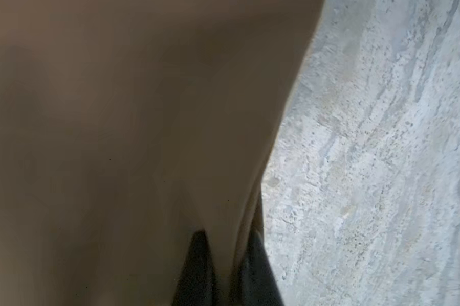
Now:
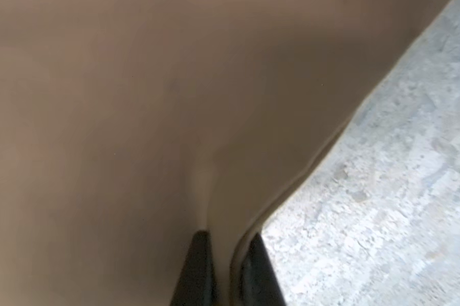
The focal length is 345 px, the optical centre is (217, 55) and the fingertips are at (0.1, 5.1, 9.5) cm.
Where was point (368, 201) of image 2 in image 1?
[281, 183]
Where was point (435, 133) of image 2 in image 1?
[318, 111]
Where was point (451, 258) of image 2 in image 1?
[361, 206]
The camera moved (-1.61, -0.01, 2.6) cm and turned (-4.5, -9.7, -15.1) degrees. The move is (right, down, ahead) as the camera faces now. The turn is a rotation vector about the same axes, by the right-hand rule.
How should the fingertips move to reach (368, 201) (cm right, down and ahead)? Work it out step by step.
Same point in image 1: (281, 183)
Lens distortion: small
With the camera's turn undone = (281, 183) rotated by (4.5, 9.7, 15.1) degrees = (307, 177)
Parallax in x = 307 − 368 = -61 px
Pixels from centre = 307 − 217 = 90 px
Depth = (focal length × move right − pixels from centre × move ahead) ÷ parallax = (345 × (-1.61) − 90 × 2.6) ÷ (-61) = (-555.45 − 234) ÷ (-61) = -789.45 ÷ (-61) = 12.9 cm
Right of the camera ≈ 5.6 cm
Down from the camera ≈ 5.1 cm
Offset = (right, down, depth) − fingertips = (5.6, 5.1, 12.9) − (0.1, 5.1, 9.5) = (5.5, 0.0, 3.4) cm
Between the fingers? no
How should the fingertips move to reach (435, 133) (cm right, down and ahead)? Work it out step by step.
Same point in image 1: (318, 111)
Lens distortion: small
With the camera's turn undone = (318, 111) rotated by (4.5, 9.7, 15.1) degrees = (367, 120)
Parallax in x = 367 − 435 = -68 px
Pixels from centre = 367 − 217 = 150 px
Depth = (focal length × move right − pixels from centre × move ahead) ÷ parallax = (345 × (-1.61) − 150 × 2.6) ÷ (-68) = (-555.45 − 390) ÷ (-68) = -945.45 ÷ (-68) = 13.9 cm
Right of the camera ≈ 8.8 cm
Down from the camera ≈ 2.9 cm
Offset = (right, down, depth) − fingertips = (8.8, 2.9, 13.9) − (0.1, 5.1, 9.5) = (8.7, -2.2, 4.4) cm
Between the fingers? no
